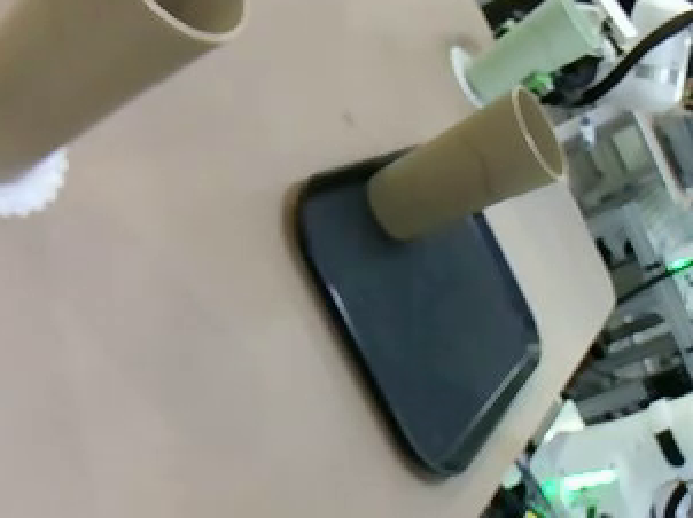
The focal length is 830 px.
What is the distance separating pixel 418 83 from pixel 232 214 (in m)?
0.427

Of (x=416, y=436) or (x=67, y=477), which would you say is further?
(x=416, y=436)

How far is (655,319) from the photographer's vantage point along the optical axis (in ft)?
8.948

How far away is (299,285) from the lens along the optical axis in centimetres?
60.6

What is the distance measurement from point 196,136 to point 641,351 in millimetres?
2501

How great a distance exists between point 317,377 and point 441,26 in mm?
655

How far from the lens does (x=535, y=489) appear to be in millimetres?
1007

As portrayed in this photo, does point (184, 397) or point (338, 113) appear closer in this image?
point (184, 397)

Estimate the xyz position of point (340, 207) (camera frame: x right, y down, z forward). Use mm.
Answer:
(-5, -42, 688)

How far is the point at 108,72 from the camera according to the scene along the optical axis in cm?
34.9

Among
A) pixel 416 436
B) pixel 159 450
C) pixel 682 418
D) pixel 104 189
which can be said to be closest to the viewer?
pixel 159 450

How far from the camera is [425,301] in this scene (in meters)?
0.743

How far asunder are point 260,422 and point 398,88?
1.559ft

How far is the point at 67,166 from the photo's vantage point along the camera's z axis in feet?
1.537

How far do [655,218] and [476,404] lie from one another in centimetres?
197.5

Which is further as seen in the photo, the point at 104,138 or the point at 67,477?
the point at 104,138

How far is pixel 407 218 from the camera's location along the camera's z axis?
2.352 feet

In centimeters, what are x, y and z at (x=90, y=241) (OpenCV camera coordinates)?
(-14.6, -1.1, 46.3)

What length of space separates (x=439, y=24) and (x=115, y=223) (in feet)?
2.322

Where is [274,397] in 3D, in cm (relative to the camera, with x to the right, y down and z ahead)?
(-4.8, 8.8, 53.3)

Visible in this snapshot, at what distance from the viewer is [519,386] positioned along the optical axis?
801 mm

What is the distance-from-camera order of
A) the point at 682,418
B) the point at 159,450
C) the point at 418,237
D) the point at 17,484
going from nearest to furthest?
the point at 17,484 → the point at 159,450 → the point at 418,237 → the point at 682,418

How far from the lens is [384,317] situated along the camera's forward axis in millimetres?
674
